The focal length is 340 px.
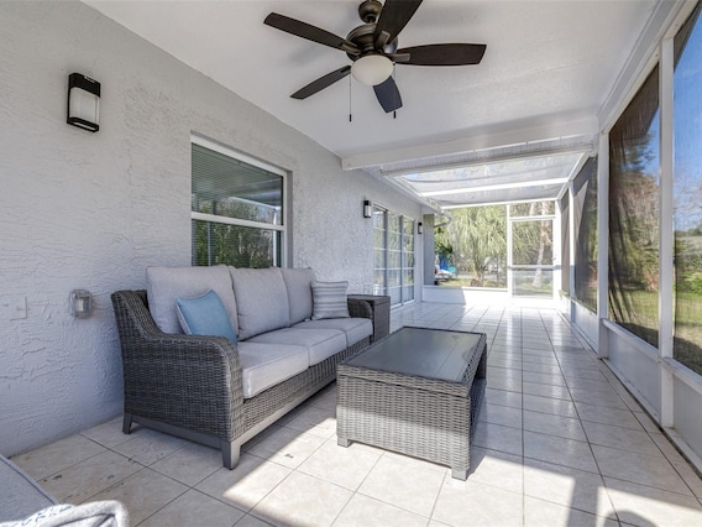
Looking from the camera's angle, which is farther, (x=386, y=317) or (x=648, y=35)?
(x=386, y=317)

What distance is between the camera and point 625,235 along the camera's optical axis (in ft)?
10.7

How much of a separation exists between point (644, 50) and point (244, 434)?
387 centimetres

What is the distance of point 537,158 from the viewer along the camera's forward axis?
5373mm

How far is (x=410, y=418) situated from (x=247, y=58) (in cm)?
299

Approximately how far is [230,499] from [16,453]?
1.37 m

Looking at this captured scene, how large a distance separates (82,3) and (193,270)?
1879 mm

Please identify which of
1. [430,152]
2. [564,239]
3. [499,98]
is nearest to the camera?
[499,98]

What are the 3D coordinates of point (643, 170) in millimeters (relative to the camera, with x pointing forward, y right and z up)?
(2834, 2380, 762)

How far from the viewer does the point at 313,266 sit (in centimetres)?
461

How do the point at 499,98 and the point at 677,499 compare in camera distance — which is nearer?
the point at 677,499

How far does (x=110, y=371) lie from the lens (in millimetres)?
2301

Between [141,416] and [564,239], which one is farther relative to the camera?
[564,239]

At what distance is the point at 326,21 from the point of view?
2.41 metres

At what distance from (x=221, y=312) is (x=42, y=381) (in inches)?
42.5

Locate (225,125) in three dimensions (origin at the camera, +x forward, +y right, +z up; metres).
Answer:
(3.24, -1.22, 1.34)

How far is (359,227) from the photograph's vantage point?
5.97m

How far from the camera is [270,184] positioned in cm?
401

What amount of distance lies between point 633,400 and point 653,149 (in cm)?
196

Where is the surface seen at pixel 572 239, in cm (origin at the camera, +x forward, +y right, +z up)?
(631, 405, 44)

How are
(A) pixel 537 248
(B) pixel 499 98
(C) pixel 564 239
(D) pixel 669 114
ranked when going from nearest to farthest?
1. (D) pixel 669 114
2. (B) pixel 499 98
3. (C) pixel 564 239
4. (A) pixel 537 248

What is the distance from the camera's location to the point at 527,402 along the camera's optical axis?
271 centimetres

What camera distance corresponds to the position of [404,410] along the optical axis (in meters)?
1.90
